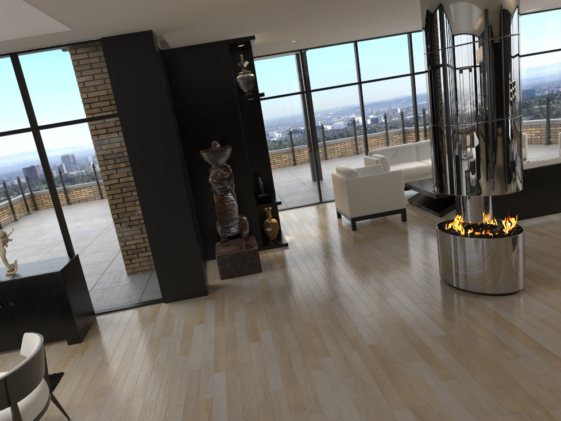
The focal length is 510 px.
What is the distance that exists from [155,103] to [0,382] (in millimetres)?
3159

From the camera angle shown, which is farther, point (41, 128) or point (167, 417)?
point (41, 128)

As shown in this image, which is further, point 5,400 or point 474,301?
point 474,301

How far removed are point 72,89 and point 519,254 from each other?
443 cm

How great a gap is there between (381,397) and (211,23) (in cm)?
390

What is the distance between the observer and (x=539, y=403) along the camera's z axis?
9.28ft

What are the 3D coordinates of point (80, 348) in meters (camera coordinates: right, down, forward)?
(-1.88, 1.29, 4.64)

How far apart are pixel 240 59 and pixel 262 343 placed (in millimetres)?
4512

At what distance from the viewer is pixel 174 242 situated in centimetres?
540

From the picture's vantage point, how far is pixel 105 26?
4529mm

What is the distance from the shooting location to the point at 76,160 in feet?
17.2

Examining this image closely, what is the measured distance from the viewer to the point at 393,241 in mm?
6464

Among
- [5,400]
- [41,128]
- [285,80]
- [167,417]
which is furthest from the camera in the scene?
[285,80]

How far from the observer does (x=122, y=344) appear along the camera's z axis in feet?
15.1

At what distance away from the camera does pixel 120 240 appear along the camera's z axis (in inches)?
214

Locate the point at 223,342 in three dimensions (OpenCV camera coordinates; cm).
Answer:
(-49, 114, 429)

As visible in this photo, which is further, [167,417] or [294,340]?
[294,340]

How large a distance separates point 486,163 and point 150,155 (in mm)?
3163

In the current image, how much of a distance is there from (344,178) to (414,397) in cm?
449

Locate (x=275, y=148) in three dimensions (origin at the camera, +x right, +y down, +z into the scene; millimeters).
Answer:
(-95, -1123, 9433)

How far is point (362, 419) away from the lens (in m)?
2.93

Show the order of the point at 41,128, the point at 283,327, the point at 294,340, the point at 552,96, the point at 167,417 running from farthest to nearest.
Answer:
the point at 552,96 > the point at 41,128 > the point at 283,327 > the point at 294,340 > the point at 167,417

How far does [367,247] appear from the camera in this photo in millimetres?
6394
